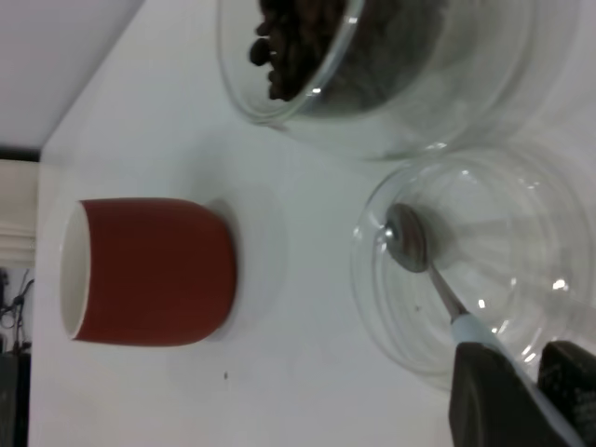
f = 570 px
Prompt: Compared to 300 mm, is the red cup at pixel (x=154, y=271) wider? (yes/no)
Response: no

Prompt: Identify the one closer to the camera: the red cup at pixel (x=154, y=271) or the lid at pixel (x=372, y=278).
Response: the lid

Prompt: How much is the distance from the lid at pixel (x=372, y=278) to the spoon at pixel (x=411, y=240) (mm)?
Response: They're about 33 mm apart.

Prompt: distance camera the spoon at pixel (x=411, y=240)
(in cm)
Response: It's roughly 21.5 cm from the lens.

